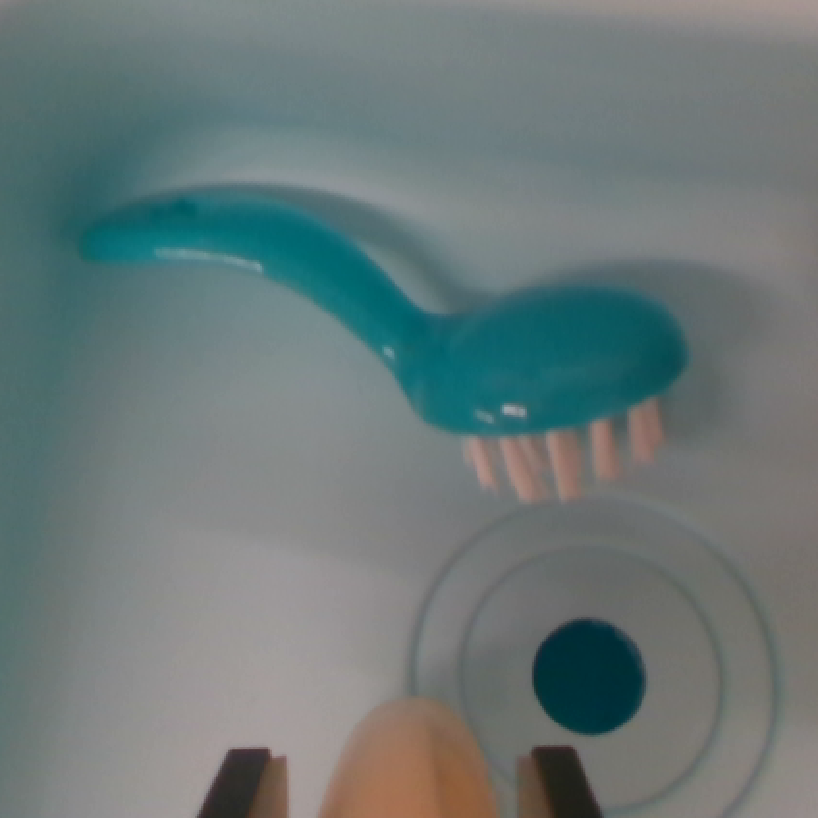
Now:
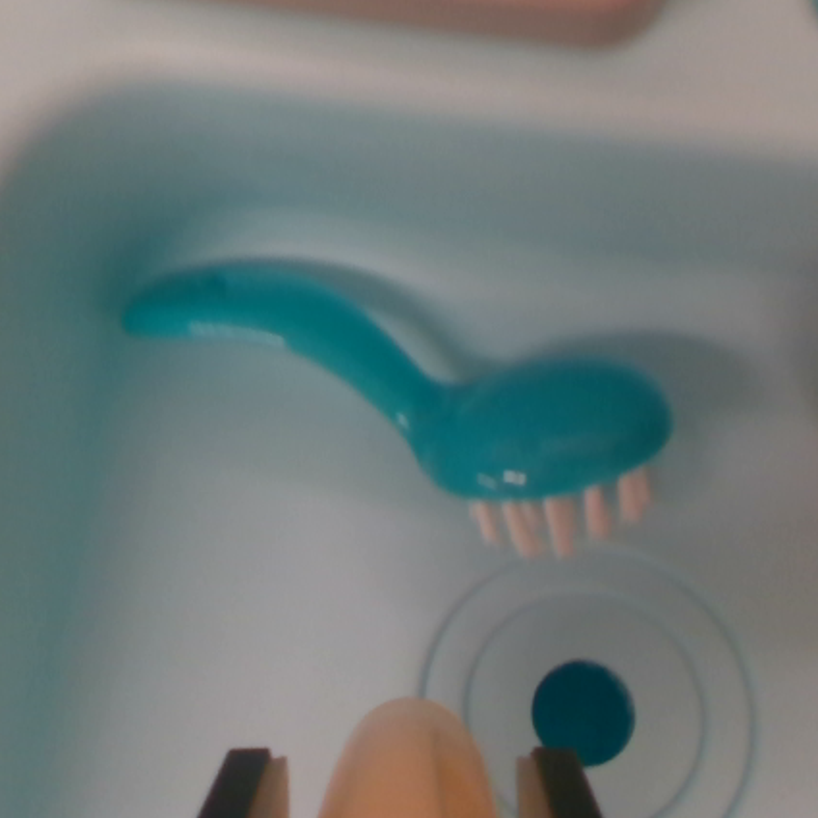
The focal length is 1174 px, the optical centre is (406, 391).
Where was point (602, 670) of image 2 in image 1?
[611, 629]
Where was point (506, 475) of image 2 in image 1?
[504, 408]
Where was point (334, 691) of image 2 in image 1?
[317, 654]
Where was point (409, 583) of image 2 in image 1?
[399, 536]
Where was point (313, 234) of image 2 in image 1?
[293, 157]
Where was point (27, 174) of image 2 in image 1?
out of view
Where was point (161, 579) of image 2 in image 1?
[128, 534]
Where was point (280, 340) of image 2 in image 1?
[255, 266]
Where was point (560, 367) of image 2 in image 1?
[563, 294]
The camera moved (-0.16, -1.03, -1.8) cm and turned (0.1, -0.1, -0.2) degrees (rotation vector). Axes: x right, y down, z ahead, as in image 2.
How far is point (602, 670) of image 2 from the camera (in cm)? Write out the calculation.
In image 1: (611, 629)
Lens distortion: small
Without the rotation = (611, 629) rotated by (-0.1, 0.1, 0.2) degrees = (612, 632)
Parallax in y = 632 − 670 = -38 px
Pixels from centre = 632 − 391 = 241 px
Depth = (focal length × move down − pixels from centre × move ahead) / parallax = (1174 × (-1.03) − 241 × (-1.8)) / (-38) = (-1209.22 − (-433.8)) / (-38) = -775.42 / (-38) = 20.4 cm
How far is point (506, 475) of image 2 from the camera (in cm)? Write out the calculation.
In image 1: (504, 408)
Lens distortion: small
Without the rotation = (504, 408) rotated by (-0.1, 0.1, 0.2) degrees = (506, 410)
Parallax in y = 410 − 475 = -65 px
Pixels from centre = 410 − 391 = 19 px
Depth = (focal length × move down − pixels from centre × move ahead) / parallax = (1174 × (-1.03) − 19 × (-1.8)) / (-65) = (-1209.22 − (-34.2)) / (-65) = -1175.02 / (-65) = 18.1 cm
